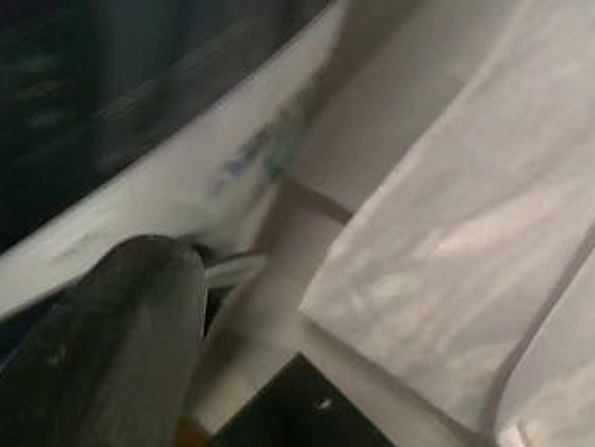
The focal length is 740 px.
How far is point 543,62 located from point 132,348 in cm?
33.9

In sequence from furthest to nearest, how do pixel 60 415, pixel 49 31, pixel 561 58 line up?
pixel 561 58, pixel 49 31, pixel 60 415

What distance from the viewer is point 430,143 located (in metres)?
0.446

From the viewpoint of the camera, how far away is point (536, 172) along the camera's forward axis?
0.396 metres

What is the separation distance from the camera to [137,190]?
33.8 centimetres

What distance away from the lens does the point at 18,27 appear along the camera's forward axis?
0.686ft

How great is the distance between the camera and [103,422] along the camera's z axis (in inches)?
2.61

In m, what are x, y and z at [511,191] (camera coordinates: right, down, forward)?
(0.123, -0.018, 0.413)

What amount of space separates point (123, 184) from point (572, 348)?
278 mm

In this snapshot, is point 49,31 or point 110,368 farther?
point 49,31

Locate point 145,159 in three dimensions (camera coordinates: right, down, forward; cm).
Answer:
(-6.5, -2.8, 32.6)

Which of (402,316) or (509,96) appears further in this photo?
(402,316)

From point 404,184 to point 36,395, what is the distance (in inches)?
16.45

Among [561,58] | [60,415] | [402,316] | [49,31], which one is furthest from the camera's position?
[402,316]

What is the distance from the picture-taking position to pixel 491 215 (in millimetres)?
432

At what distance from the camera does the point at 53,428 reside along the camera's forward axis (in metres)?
0.064

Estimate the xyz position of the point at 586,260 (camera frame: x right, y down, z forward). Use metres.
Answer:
(0.164, 0.021, 0.401)

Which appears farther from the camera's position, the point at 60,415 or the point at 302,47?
the point at 302,47

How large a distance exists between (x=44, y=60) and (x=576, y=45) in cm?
25.0

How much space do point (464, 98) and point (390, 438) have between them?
417 mm

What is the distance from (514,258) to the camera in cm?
43.7

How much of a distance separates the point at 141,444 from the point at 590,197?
0.354 m

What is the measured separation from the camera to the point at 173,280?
0.288ft
